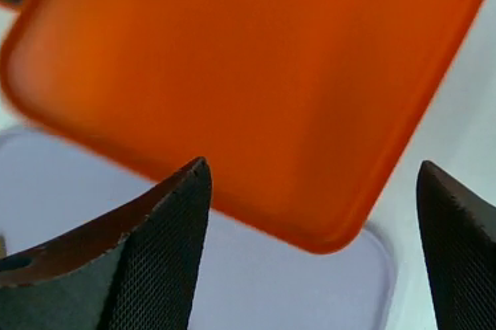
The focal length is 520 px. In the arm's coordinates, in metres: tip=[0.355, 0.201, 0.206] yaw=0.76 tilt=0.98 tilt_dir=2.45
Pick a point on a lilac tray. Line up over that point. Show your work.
Lilac tray: pixel (285, 320)
Spot straight below the gripper: (356, 171)
Offset right in the picture ≈ -0.053 m
Offset up in the picture ≈ -0.097 m
Picture right, in the arm's axes = (cos(yaw), sin(yaw)) = (cos(0.76), sin(0.76)) = (0.725, 0.689)
Picture up, in the arm's axes = (-sin(yaw), cos(yaw)) = (-0.689, 0.725)
Move = offset right × picture right + offset up × picture up = -0.053 × (0.725, 0.689) + (-0.097) × (-0.689, 0.725) = (0.028, -0.107) m
Target = tip + move = (0.355, 0.201) + (0.028, -0.107) = (0.383, 0.094) m
Length of the move = √(0.028² + (-0.107)²) = 0.111 m
Lined up already (within 0.02 m)? 0.111 ≥ 0.02, so no
